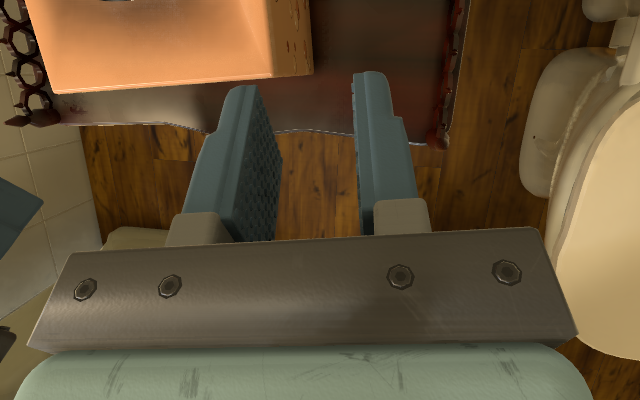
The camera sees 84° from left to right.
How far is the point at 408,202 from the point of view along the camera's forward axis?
0.256 ft

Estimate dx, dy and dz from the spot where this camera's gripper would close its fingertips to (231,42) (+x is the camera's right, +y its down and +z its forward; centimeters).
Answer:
(-3.7, -4.2, 3.0)

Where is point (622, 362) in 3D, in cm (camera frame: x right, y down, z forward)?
(97.1, 52.2, 114.6)

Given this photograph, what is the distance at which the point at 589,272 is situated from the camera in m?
0.60

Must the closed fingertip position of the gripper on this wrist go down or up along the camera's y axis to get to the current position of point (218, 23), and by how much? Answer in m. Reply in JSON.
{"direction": "up", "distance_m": 0.049}

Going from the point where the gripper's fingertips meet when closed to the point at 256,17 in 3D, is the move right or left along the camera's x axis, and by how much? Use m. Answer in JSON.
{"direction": "left", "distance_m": 0.025}

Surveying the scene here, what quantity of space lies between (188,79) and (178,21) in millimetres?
24

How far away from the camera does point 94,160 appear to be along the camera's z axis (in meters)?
1.17

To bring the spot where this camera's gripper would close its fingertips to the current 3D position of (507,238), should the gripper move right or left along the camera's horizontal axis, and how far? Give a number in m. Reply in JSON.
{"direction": "right", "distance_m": 0.036}

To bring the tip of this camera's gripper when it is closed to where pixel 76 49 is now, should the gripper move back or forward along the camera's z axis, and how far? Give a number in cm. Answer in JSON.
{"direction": "forward", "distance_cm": 4.1}

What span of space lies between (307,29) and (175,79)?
4.52 inches

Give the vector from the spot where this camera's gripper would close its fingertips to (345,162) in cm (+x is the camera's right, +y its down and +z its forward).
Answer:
(7.8, -8.3, 92.4)

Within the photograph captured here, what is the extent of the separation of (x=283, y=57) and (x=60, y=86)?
111 millimetres

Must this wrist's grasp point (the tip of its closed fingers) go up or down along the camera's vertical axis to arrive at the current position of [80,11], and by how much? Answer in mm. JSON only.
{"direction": "up", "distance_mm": 58}

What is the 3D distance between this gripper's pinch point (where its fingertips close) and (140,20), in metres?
0.10

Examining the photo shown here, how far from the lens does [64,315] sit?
0.07 metres

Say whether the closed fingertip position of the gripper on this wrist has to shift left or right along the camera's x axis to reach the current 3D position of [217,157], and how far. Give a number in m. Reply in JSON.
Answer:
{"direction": "left", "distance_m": 0.025}

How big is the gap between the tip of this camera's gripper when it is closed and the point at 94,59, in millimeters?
119

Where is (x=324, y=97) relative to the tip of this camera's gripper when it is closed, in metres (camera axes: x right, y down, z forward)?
(0.006, -0.051, 0.147)

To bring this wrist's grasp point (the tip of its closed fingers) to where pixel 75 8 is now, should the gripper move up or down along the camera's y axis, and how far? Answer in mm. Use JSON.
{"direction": "up", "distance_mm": 59}
